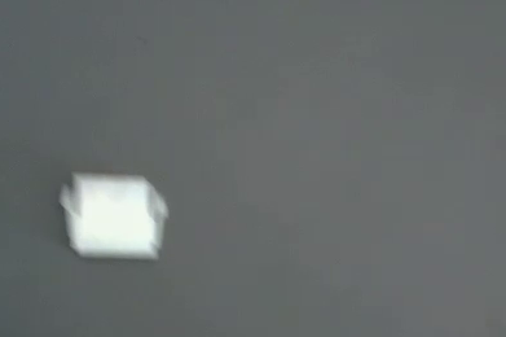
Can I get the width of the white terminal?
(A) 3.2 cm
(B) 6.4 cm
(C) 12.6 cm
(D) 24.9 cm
A

